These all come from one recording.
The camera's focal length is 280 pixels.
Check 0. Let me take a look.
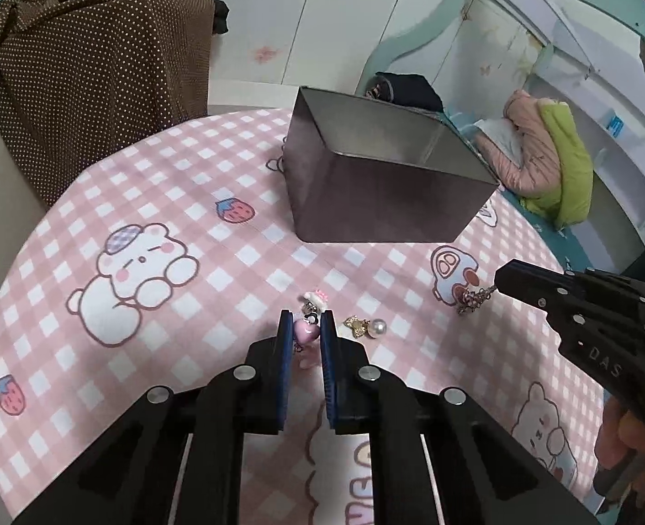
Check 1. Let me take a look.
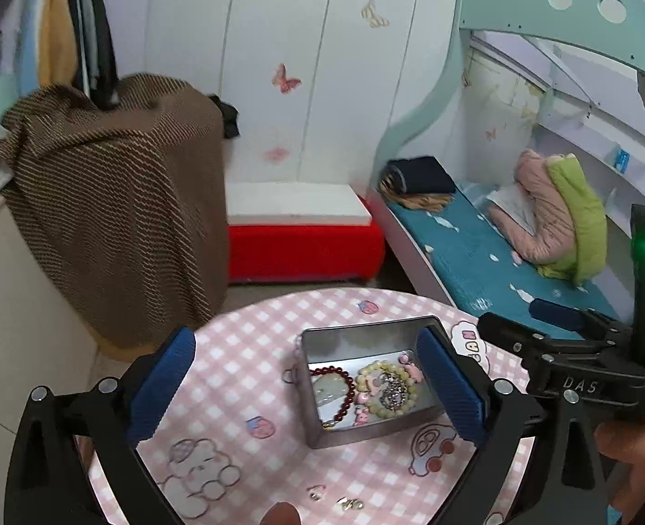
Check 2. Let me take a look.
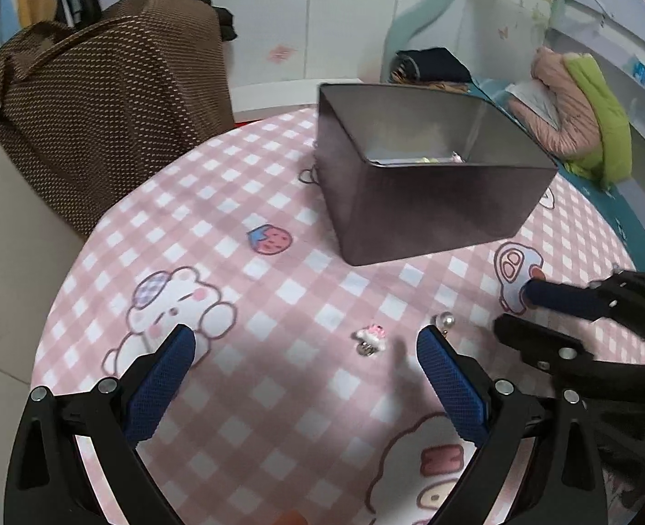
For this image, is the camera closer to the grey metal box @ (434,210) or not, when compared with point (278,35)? yep
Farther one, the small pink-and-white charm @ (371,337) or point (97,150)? Looks like point (97,150).
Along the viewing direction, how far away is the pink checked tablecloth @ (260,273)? About 0.151 meters from the camera.
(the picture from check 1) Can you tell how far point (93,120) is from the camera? 0.425 meters or so.
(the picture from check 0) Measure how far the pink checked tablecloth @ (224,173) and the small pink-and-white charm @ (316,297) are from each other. That's roughly 0.120 meters.
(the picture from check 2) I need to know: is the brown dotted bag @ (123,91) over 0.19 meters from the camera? yep
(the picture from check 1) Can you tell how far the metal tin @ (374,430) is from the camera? I'd say 0.197 meters.
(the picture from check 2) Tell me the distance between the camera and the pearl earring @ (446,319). Close to 0.139 meters.
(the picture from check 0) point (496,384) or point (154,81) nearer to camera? It's point (496,384).
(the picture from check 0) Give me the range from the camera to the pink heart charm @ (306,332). The depth is 0.125 meters.
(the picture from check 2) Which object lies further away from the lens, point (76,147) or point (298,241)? point (76,147)
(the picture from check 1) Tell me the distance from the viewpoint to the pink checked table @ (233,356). 0.275 meters.
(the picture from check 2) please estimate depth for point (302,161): Estimated at 0.209 meters.
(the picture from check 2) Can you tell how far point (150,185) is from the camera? 0.188 meters, roughly.
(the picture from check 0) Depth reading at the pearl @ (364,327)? I'd say 0.155 meters.
